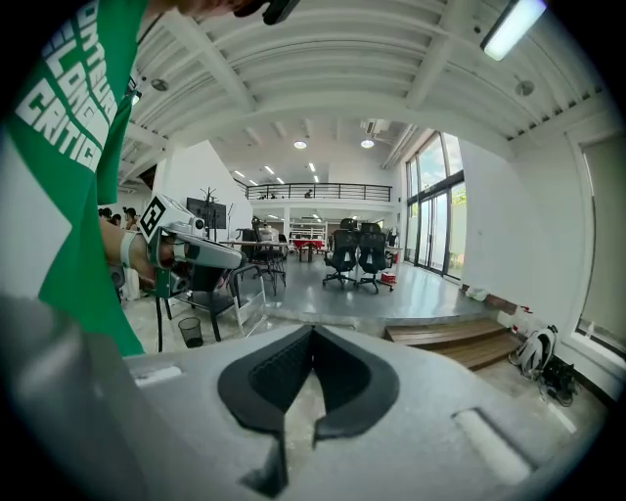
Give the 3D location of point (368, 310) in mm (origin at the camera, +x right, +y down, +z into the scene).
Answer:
(669, 710, 1709)

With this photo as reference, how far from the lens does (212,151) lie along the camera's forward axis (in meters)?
3.136

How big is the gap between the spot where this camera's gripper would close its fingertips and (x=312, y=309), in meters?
1.728

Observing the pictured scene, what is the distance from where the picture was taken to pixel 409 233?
218.00 inches

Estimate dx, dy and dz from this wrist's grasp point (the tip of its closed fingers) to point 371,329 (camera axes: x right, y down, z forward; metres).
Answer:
(0.662, 0.821, 1.430)

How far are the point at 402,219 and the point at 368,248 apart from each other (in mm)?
4608

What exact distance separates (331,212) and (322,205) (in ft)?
2.233

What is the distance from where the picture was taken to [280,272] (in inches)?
117.72

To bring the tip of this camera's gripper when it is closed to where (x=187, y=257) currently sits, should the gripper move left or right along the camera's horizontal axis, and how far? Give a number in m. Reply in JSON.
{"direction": "left", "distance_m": 0.162}

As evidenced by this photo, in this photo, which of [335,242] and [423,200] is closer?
[335,242]

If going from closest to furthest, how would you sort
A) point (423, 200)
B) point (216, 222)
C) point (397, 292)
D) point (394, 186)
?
point (397, 292), point (216, 222), point (423, 200), point (394, 186)

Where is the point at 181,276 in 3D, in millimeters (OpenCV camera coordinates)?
(-209, 36, 185)

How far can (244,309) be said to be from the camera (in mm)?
1164

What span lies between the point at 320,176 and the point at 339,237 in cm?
608.7

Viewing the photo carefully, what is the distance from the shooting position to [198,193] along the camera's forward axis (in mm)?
2899

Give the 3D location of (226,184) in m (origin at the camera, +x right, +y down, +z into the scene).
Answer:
(-2.702, -2.125, 3.918)

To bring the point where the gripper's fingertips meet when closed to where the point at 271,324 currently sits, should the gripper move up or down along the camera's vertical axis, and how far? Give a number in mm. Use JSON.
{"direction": "down", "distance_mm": 742}

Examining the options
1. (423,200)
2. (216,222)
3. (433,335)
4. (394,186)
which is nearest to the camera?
(433,335)

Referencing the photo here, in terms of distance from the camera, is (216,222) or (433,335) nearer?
(433,335)

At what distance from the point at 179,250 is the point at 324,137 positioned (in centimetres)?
832.4

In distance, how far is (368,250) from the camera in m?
2.336

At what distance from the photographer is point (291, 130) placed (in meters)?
5.791

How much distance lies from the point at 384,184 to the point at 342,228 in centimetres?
611.2

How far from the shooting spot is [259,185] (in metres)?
7.570

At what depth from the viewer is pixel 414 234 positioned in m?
5.126

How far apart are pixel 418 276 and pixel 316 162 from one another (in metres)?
6.722
